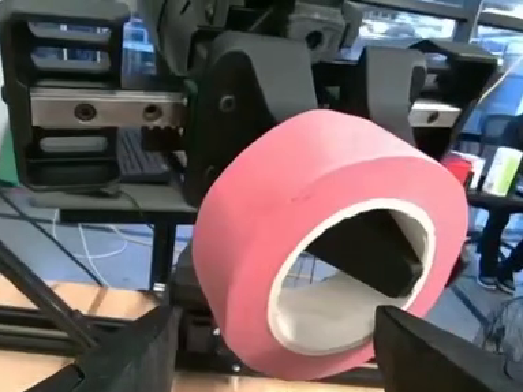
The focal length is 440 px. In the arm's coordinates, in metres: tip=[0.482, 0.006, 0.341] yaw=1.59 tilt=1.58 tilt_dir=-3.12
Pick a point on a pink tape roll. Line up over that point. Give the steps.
Pink tape roll: at (329, 168)
Where the gripper would land: (282, 320)
Gap right in the image ≈ 0.001 m
Gap up in the image ≈ -0.016 m (measured in the arm's xy plane; from this camera angle, the point appears above the landing spot)
Image right, in the arm's axes = (cos(yaw), sin(yaw)) = (cos(1.59), sin(1.59)) = (-0.019, 1.000)
Image up, in the arm's axes = (-sin(yaw), cos(yaw)) = (-1.000, -0.019)
Move = gap right × image right + gap up × image up = 0.001 × (-0.019, 1.000) + (-0.016) × (-1.000, -0.019) = (0.016, 0.001) m
Target = tip + move = (0.482, 0.006) + (0.016, 0.001) = (0.498, 0.007) m
Distance to move = √(0.016² + 0.001²) = 0.016 m
Lined up before moving (within 0.02 m)? 0.016 < 0.02, so yes
